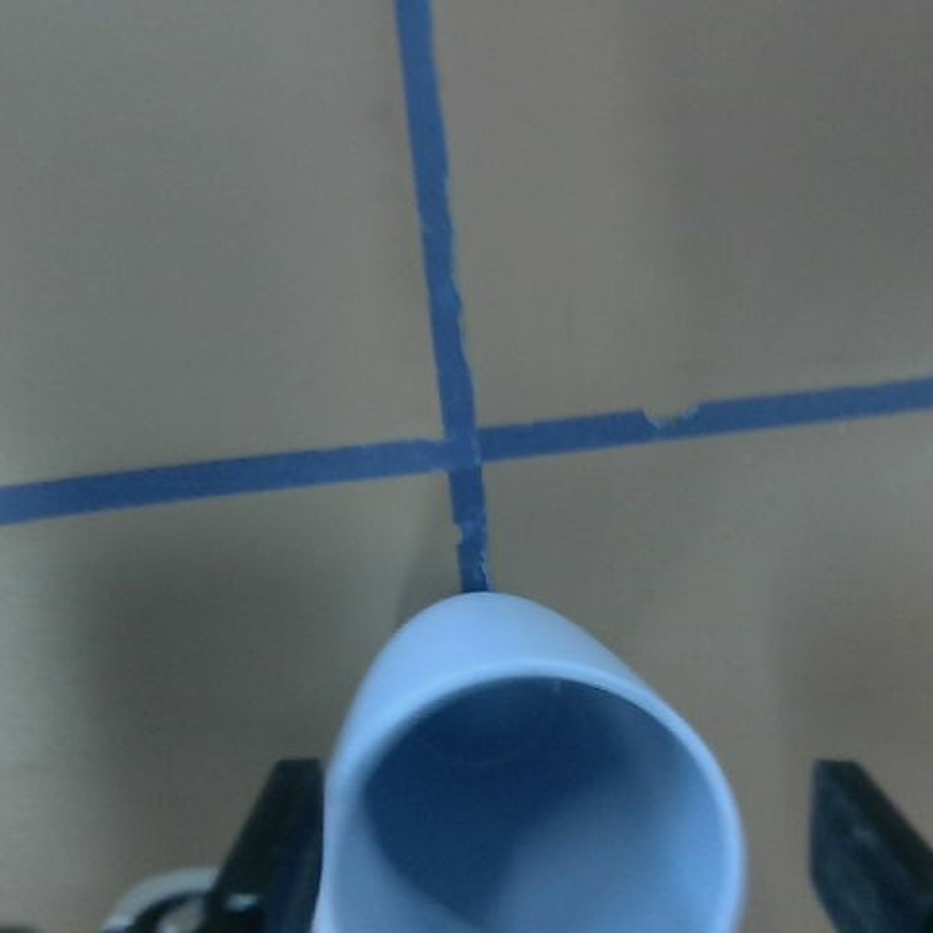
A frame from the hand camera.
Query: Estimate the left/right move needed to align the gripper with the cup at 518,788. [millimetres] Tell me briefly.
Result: 6 mm to the left.
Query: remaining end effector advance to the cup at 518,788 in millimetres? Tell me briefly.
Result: About 91 mm along the axis.
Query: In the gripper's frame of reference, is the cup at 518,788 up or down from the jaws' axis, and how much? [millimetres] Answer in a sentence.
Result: The gripper should go 43 mm down.
